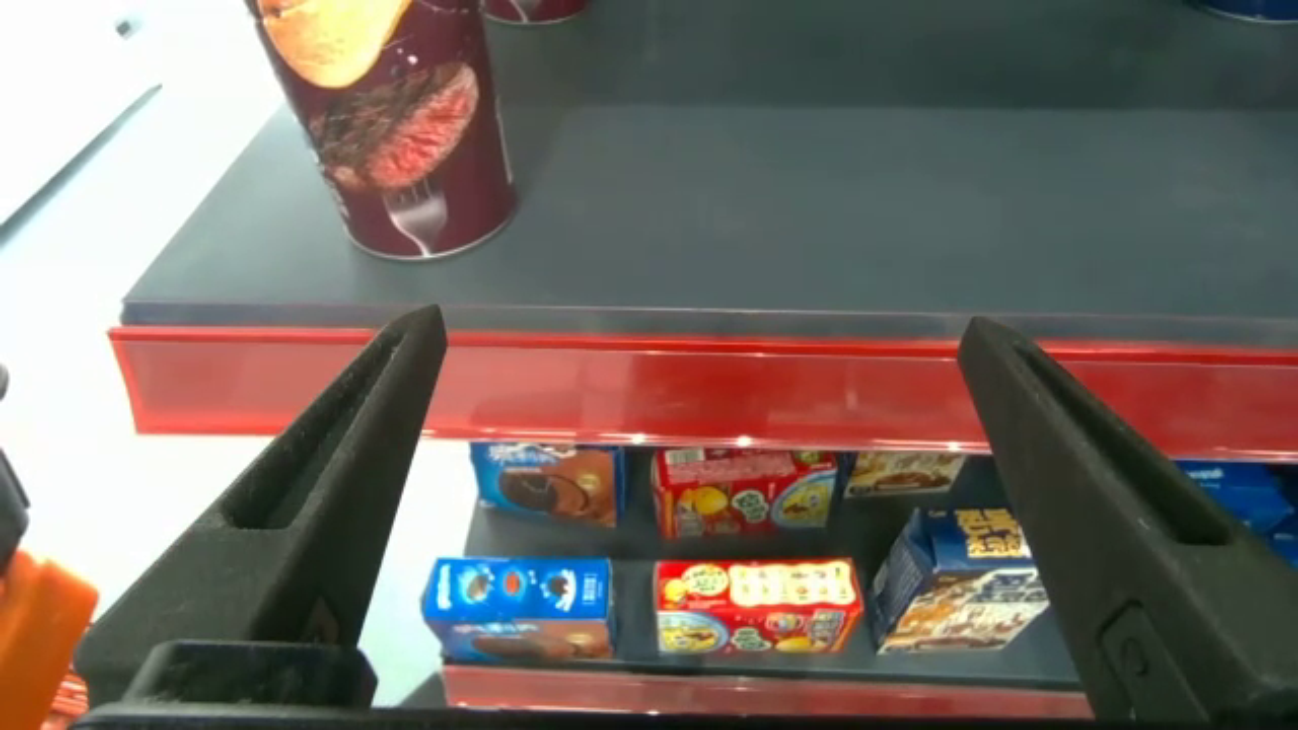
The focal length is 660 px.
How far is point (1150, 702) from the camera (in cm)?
7.6
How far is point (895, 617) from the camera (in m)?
0.49
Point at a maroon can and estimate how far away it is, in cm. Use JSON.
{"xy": [380, 61], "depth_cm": 18.2}
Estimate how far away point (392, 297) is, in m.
0.22
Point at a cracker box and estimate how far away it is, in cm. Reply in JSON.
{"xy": [741, 605], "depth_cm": 47.3}
